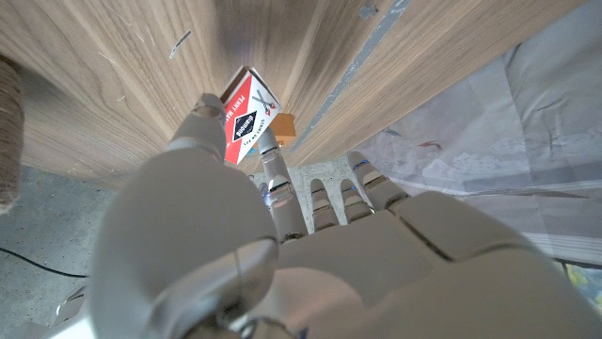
Prompt: When you look at this photo, can you tell me which of the two, the spot at (x=403, y=143) or the spot at (x=173, y=50), is positioned farther away from the camera that took it?
Response: spot at (x=403, y=143)

Prompt: Depth estimate for the spot at (x=293, y=77), please. Use m. Digits only.
Response: 0.262

Prompt: For my depth test, please say which of the spot at (x=78, y=210) and the spot at (x=355, y=84) is the farther object.
Response: spot at (x=78, y=210)

Prompt: How far is the spot at (x=518, y=159) from me, looking through this camera? Use m. Digits only.
Response: 0.321

